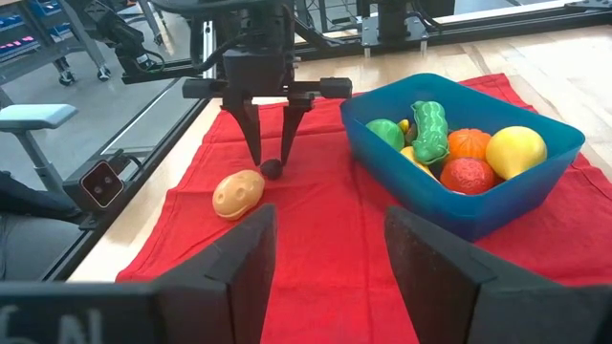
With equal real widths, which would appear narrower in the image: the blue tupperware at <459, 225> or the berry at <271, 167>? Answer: the berry
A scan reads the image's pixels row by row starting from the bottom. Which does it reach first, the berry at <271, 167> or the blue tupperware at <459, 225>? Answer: the blue tupperware
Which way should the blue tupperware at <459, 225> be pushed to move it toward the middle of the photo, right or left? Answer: left
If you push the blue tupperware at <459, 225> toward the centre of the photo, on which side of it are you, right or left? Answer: right
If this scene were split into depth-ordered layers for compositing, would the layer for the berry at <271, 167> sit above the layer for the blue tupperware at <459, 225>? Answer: no
